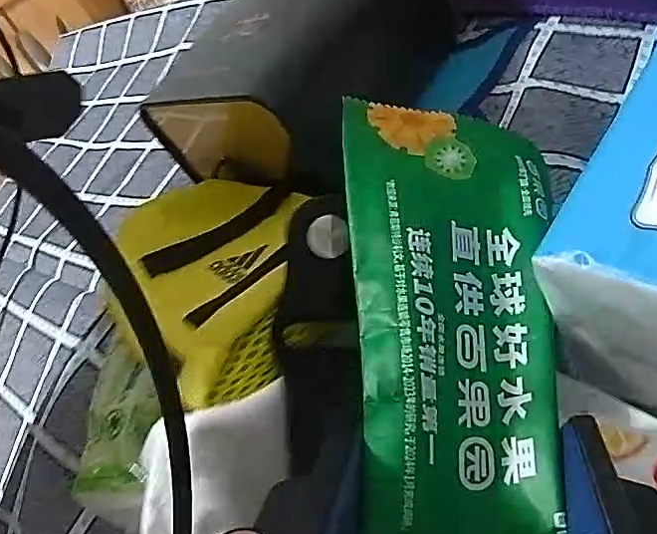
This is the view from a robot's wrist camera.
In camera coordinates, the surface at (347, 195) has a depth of 4.9 inches.
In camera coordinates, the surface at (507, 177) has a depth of 5.2 inches.
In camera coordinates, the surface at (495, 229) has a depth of 5.0 inches.
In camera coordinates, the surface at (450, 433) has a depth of 4.3 inches.
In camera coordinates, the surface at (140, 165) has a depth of 12.9 inches.
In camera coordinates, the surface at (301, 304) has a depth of 5.5 inches.
